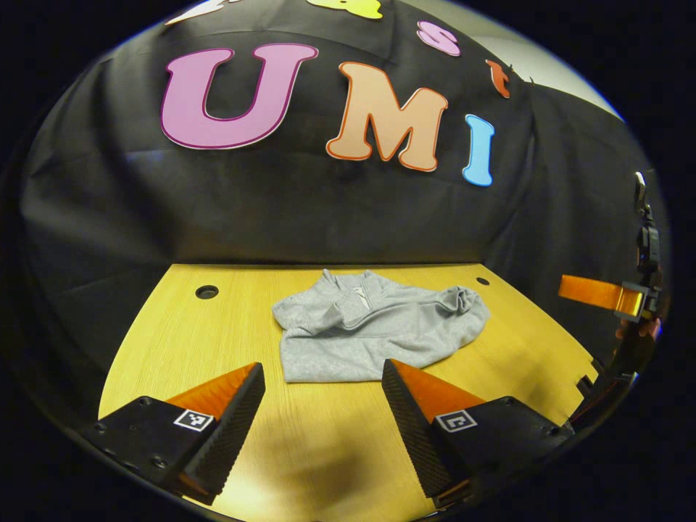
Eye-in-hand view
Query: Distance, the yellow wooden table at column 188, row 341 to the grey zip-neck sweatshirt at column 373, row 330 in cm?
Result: 32.4
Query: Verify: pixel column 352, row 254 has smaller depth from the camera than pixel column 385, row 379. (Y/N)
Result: N
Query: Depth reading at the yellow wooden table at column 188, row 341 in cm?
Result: 29.5
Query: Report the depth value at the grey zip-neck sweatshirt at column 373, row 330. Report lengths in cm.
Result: 39.8
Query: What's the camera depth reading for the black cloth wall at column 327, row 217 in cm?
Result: 53.7
